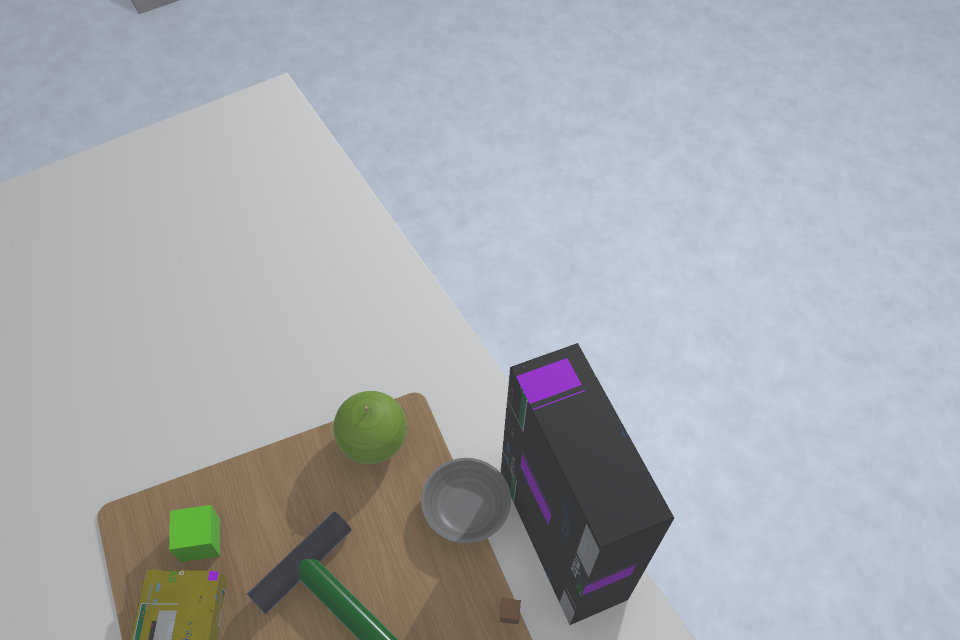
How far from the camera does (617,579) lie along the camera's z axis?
2.515ft

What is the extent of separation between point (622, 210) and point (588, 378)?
1.595m

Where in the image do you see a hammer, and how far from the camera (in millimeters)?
(319,581), 838 millimeters

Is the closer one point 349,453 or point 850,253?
point 349,453

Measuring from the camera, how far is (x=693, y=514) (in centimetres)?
183.7

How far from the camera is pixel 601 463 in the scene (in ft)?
2.278

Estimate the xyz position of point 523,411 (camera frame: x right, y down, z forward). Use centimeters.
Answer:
(3.6, 7.6, 74.6)

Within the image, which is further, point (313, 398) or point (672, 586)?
point (672, 586)

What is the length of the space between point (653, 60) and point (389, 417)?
6.494ft

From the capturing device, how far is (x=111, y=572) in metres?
0.865

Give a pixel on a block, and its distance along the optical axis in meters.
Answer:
(194,533), 0.847 meters

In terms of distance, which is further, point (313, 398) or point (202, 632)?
point (313, 398)

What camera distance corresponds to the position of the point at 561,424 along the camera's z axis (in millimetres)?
712

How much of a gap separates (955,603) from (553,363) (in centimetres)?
142.8

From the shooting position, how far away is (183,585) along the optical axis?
2.721 ft

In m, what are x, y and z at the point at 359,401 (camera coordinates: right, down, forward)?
(-0.121, 0.082, 0.894)

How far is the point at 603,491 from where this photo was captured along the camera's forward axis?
68.2cm

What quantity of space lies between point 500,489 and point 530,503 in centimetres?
7.1

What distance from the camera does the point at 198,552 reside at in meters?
0.857
